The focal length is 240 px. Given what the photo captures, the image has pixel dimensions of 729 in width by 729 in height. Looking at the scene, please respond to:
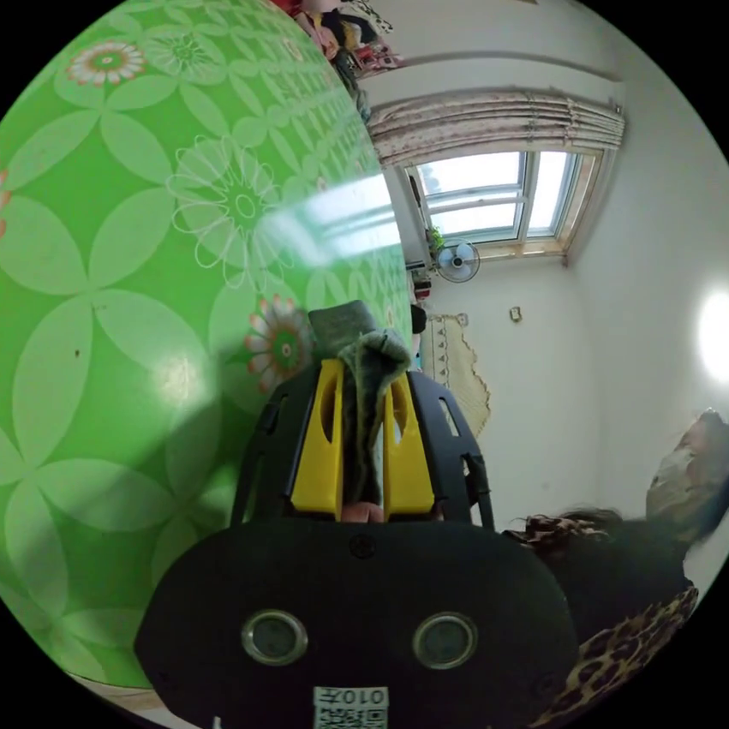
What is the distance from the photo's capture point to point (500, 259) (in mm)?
2886

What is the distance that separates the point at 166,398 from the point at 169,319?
3.6 cm

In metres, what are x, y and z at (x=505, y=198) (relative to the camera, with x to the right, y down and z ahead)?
(1.712, -1.958, 2.195)

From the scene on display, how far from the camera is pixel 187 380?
9.4 centimetres

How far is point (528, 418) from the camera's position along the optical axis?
8.434 ft

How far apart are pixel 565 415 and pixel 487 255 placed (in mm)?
2331

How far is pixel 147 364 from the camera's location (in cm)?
7.5

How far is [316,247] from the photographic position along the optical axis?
0.729ft

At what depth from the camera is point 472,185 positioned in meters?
2.240

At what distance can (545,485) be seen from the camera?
7.730 feet

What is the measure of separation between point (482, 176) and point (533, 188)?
616mm

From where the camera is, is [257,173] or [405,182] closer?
[257,173]

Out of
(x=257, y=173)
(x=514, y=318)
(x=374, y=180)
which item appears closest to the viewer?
(x=257, y=173)

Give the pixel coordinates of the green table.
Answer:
(109, 285)

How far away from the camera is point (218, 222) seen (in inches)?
4.33

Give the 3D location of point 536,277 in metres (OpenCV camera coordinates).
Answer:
(2.386, -1.186, 2.731)

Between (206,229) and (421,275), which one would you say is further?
(421,275)

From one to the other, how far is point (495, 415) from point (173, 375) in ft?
10.488

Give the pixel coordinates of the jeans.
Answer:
(363, 355)

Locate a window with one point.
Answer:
[503, 192]
